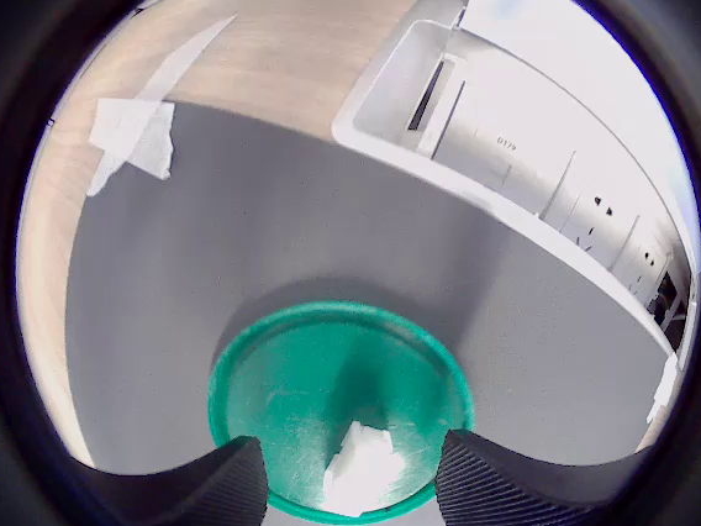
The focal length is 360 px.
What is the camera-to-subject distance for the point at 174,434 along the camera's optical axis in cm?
10.1

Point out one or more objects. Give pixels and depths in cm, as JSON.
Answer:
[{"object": "white terminal", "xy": [362, 464], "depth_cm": 9.1}]

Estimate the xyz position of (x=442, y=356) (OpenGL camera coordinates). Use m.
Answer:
(0.026, -0.026, -0.093)

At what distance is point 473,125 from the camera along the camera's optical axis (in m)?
0.116

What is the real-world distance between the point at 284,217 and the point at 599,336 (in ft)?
0.404

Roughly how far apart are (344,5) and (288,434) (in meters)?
0.173

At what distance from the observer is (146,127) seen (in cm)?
11.0

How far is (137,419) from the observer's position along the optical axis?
103 mm

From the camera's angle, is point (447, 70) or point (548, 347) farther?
point (447, 70)

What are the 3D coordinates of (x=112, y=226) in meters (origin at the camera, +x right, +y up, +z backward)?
(-0.103, 0.016, -0.108)

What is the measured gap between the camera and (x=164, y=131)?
109 mm

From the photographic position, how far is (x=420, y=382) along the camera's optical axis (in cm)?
9.6

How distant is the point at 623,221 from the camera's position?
0.108 metres

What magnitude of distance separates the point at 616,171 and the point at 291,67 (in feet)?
0.513

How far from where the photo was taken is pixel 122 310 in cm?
10.6

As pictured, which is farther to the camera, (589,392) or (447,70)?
(447,70)

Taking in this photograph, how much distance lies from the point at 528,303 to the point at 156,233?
0.130 m
